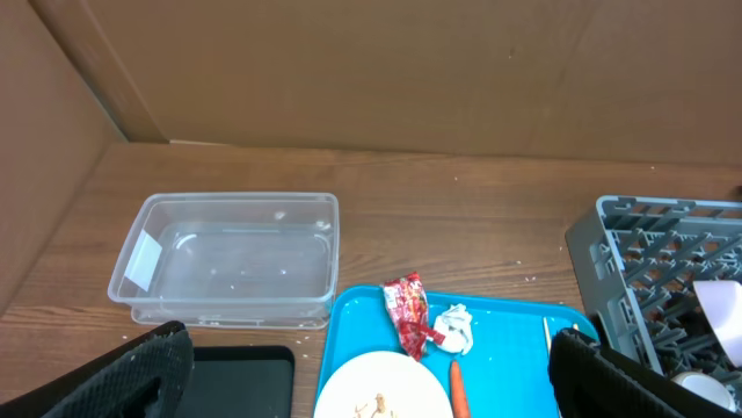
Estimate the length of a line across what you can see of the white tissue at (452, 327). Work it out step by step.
Physical span ≈ 6.6 cm
Opposite edges: (451, 307), (454, 352)
Span in the image = √((454 − 451)² + (352 − 307)²) = 45 px
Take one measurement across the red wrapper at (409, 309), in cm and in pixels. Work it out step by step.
Physical span ≈ 11.0 cm
Opposite edges: (396, 278), (425, 346)
Span in the image = √((425 − 396)² + (346 − 278)²) = 74 px
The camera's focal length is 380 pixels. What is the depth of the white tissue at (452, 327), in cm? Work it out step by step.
Distance from the camera = focal length × physical span / span in the image = 380 × 6.6 / 45 = 55.7 cm
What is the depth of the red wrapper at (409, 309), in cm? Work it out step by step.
Distance from the camera = focal length × physical span / span in the image = 380 × 11.0 / 74 = 56.5 cm
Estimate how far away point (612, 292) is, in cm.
55.2
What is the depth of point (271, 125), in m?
0.79
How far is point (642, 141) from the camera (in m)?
0.75
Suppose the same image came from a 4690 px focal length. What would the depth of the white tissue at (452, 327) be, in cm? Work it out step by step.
Distance from the camera = focal length × physical span / span in the image = 4690 × 6.6 / 45 = 687.9 cm
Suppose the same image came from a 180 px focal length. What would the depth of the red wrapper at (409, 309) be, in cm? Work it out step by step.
Distance from the camera = focal length × physical span / span in the image = 180 × 11.0 / 74 = 26.8 cm
